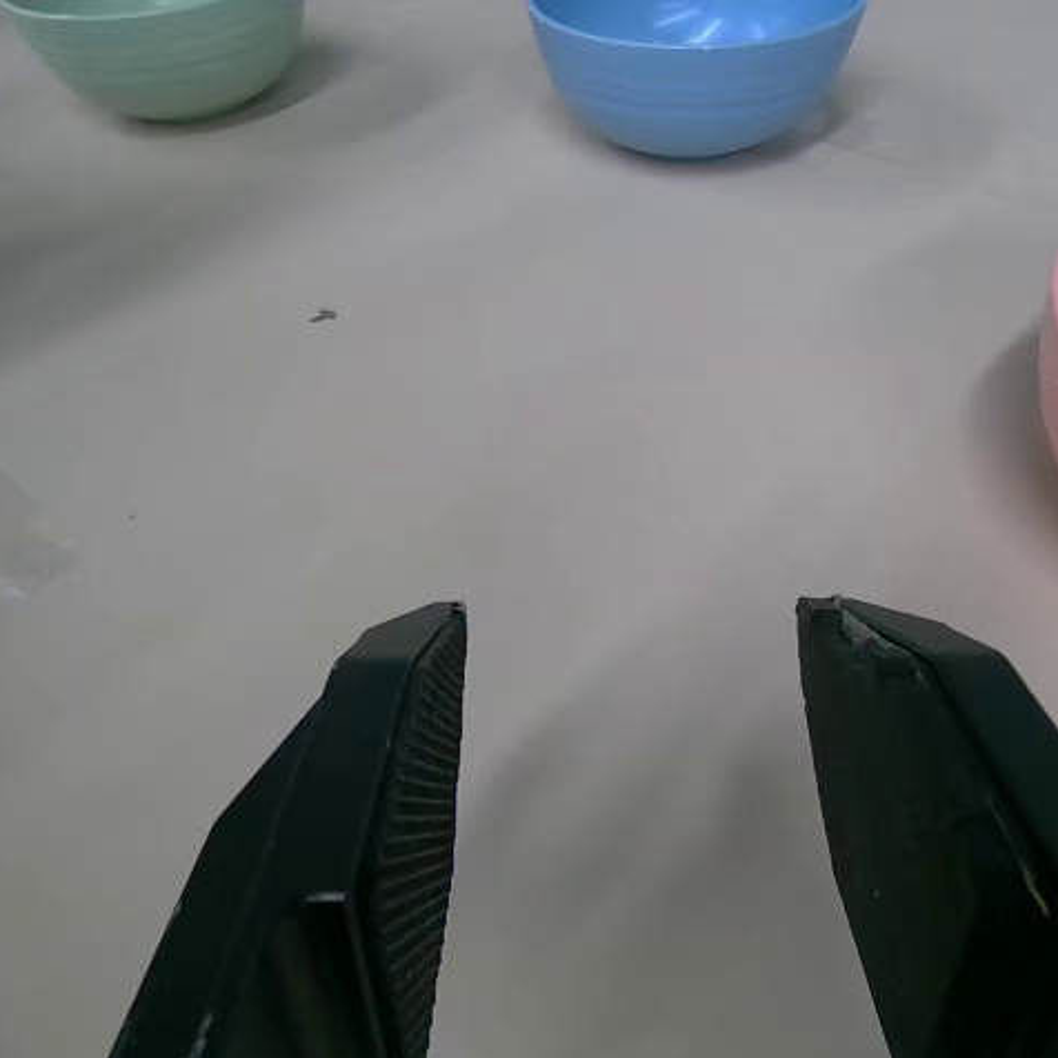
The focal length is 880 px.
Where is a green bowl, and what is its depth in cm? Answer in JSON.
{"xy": [161, 61], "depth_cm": 36.0}
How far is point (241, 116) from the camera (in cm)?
40.2
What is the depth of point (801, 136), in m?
0.36
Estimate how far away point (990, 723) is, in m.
0.07
